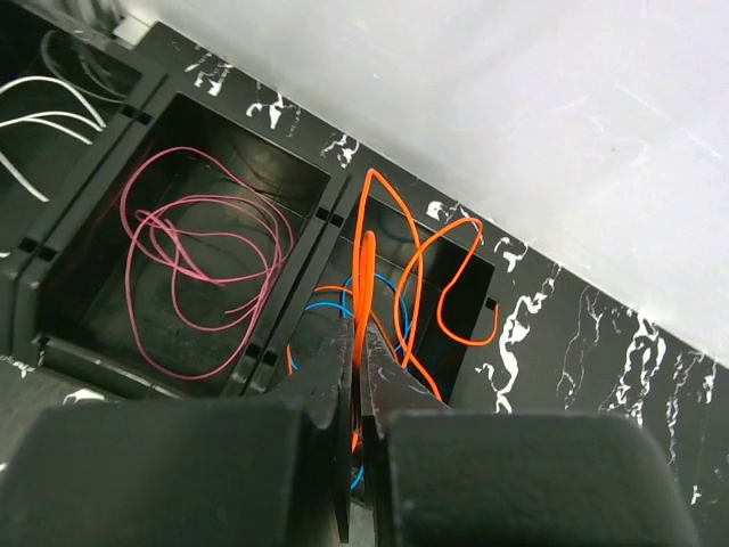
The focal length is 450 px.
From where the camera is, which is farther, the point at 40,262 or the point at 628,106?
the point at 628,106

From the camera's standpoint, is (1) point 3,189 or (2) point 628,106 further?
(1) point 3,189

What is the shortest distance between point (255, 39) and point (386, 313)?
8.78 inches

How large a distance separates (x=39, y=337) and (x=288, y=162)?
0.557 ft

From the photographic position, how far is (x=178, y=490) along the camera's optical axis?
0.031 meters

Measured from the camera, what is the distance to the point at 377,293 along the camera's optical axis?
0.343m

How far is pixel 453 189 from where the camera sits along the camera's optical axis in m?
0.376

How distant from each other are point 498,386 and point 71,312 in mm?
308

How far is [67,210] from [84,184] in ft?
0.054

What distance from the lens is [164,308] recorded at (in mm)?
297

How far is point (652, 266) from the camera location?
352mm

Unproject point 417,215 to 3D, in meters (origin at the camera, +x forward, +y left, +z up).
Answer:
(0.375, -0.043, 0.052)

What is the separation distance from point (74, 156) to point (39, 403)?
6.47 inches

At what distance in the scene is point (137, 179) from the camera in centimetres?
26.0

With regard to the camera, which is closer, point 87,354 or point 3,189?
point 87,354

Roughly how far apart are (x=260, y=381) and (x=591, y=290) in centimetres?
32.2

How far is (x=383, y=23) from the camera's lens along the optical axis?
0.847ft

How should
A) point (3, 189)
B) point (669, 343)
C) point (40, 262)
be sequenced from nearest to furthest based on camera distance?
point (40, 262) < point (3, 189) < point (669, 343)

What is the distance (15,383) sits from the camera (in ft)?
0.879

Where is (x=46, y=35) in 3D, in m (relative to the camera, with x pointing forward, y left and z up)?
(0.263, 0.191, 0.144)

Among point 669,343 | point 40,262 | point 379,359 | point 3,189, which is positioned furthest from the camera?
point 669,343

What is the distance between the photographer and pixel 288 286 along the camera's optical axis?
0.249 meters

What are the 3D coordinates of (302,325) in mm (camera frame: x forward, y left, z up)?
(321, 46, -34)
